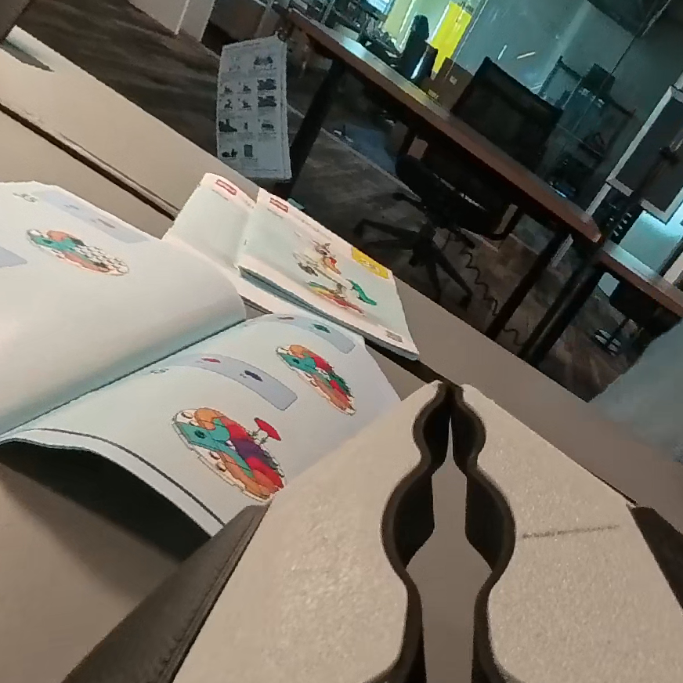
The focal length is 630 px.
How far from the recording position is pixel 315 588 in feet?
0.261

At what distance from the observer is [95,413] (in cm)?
22.1

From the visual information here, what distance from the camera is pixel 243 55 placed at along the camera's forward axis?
2.448 meters

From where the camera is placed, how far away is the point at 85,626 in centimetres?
16.8

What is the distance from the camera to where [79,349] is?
260mm

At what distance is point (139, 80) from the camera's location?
3.585 meters

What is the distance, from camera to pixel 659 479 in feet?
1.585

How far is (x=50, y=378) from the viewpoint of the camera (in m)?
0.240
